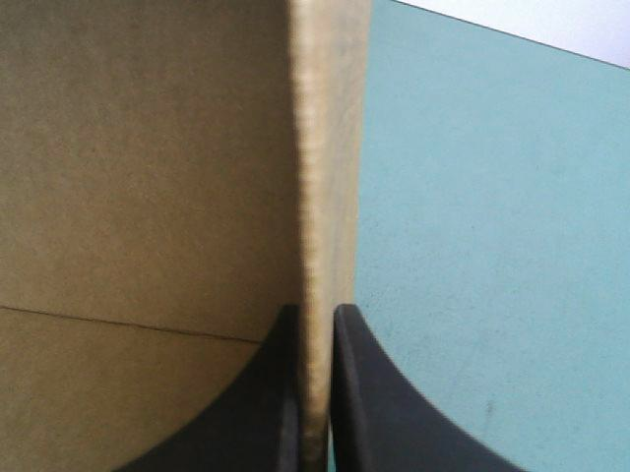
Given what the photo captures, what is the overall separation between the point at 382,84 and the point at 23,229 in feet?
1.135

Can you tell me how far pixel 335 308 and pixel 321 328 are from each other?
0.028 meters

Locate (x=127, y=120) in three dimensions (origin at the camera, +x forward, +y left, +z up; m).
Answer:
(0.179, 0.068, 0.034)

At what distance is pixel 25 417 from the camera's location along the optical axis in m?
0.170

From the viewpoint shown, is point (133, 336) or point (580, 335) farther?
point (580, 335)

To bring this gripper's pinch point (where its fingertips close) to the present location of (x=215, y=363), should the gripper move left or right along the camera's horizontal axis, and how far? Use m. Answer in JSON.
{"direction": "left", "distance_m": 0.040}

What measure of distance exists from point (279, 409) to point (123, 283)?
0.145 metres

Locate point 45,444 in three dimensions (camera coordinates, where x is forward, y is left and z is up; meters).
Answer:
(0.162, 0.089, -0.077)

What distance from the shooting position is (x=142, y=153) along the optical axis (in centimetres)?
18.2

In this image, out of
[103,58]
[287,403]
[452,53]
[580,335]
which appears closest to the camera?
[287,403]

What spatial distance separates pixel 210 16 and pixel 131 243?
0.092 meters

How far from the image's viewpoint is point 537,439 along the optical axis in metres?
0.373

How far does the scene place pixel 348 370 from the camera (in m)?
0.088

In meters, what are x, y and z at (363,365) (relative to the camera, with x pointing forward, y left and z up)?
(0.090, -0.009, -0.028)

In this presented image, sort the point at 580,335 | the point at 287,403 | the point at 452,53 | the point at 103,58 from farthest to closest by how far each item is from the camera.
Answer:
the point at 452,53 → the point at 580,335 → the point at 103,58 → the point at 287,403

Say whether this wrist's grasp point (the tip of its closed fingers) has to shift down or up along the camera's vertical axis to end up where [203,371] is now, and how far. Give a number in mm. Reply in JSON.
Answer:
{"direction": "down", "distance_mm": 29}

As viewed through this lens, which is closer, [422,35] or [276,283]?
[276,283]

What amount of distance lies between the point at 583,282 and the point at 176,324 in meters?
0.354

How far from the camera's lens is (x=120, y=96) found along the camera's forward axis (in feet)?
0.580

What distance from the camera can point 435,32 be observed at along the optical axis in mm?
485

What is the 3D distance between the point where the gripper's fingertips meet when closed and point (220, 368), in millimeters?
84

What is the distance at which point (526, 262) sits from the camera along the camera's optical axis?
0.417 m

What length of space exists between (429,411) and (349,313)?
4.0 centimetres

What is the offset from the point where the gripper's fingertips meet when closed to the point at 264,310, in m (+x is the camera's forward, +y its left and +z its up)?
(0.074, 0.021, -0.007)

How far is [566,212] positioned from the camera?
0.433 m

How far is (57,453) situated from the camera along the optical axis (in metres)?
0.159

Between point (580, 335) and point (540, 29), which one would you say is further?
point (540, 29)
